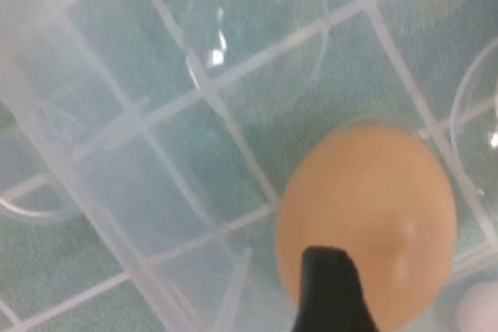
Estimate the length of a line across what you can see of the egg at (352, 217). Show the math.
Physical size ≈ 4.1 cm
Opposite edges: (285, 193), (453, 253)
Apparent size = √((453 - 285)² + (253 - 193)²) = 178 px
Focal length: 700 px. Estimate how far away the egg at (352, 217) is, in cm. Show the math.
Depth = focal length · physical size / apparent size = 700 · 4.1 / 178 = 16.1 cm
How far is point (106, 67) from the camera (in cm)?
19.6
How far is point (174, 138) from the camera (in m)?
0.197
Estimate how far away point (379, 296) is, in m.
0.158
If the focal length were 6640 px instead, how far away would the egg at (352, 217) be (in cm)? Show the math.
Depth = focal length · physical size / apparent size = 6640 · 4.1 / 178 = 152.9 cm
